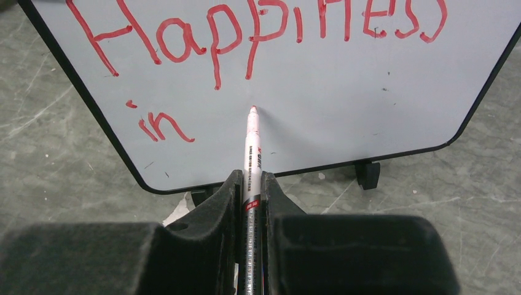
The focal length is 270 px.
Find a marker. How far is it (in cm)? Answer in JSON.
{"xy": [250, 267], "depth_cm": 10.6}
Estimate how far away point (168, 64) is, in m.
0.16
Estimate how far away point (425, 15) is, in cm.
16.0
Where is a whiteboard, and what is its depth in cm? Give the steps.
Position in the image: (360, 73)
Opposite edges: (82, 96), (481, 96)
Size in the image = 481 - 82 = 399 px
Real size ≈ 29.8 cm
Depth = focal length × real size / size in the image = 270 × 29.8 / 399 = 20.2 cm
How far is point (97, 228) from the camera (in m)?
0.04
